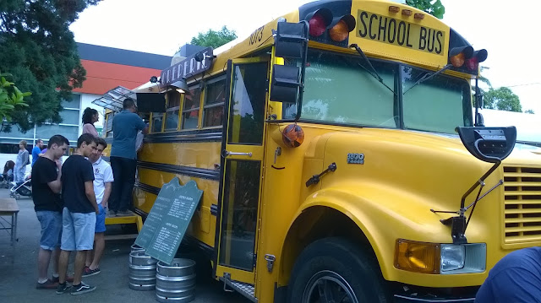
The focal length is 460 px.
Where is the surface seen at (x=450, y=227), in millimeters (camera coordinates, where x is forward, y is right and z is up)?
(2490, 967, -408)

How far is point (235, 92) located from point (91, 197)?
195cm

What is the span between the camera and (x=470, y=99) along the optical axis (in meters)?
4.36

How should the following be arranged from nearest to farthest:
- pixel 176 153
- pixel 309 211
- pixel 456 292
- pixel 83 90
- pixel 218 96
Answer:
pixel 456 292
pixel 309 211
pixel 218 96
pixel 176 153
pixel 83 90

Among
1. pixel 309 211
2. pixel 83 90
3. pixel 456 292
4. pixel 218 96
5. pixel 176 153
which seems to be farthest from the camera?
pixel 83 90

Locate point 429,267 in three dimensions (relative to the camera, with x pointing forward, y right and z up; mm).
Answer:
(2475, 848, -616)

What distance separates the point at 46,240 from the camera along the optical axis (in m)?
4.95

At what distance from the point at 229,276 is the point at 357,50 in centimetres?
220

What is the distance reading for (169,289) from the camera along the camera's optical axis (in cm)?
465

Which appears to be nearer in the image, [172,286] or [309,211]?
[309,211]

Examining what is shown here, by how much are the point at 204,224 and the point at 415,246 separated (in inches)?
105

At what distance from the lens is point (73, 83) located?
40.5 ft

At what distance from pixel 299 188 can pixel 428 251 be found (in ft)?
4.11

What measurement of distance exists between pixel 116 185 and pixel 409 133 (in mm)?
4619

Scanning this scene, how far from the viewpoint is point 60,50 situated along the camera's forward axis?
9.77 metres

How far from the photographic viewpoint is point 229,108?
4.11 meters

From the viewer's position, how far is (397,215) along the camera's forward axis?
8.51 feet

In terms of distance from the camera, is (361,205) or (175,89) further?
(175,89)

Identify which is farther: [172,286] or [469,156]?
[172,286]

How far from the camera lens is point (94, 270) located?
18.7 feet

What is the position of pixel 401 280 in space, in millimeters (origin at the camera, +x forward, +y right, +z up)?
(2521, 713, -702)

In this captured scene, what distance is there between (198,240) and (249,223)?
3.99ft

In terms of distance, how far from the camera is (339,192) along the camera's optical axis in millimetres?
3004
